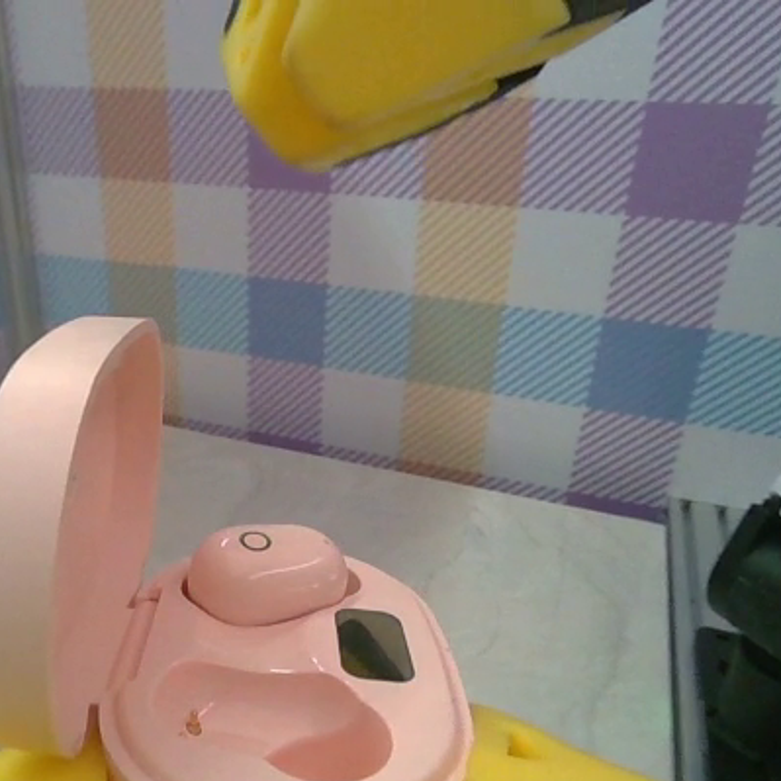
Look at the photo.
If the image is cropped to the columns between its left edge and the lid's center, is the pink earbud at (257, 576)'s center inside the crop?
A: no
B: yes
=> A: no
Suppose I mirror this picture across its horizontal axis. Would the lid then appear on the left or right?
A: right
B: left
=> B: left
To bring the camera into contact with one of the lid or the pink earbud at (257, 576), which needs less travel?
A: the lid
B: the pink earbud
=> A: the lid
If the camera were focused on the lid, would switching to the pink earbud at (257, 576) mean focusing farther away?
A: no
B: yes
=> B: yes
